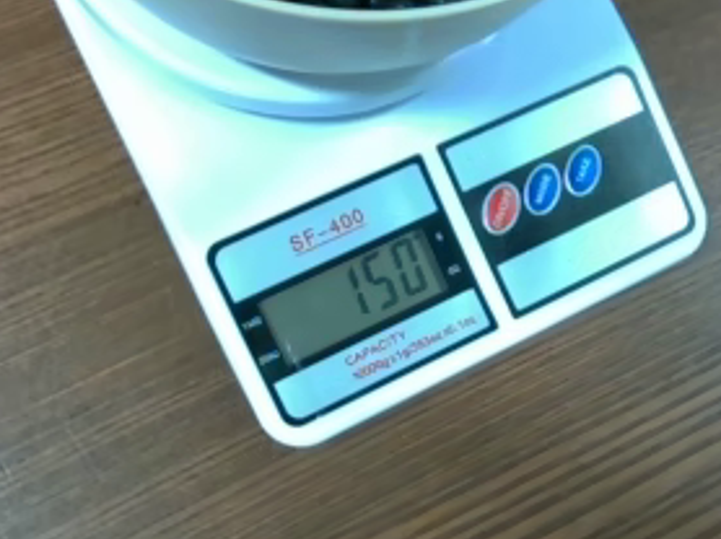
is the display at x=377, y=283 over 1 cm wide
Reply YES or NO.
YES
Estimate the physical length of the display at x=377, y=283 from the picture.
About 5.1 cm.
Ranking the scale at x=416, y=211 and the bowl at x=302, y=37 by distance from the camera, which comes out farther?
That would be the scale.
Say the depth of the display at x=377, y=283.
I'd estimate 24.1 cm.
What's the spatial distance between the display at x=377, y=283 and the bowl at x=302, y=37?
approx 8.5 cm
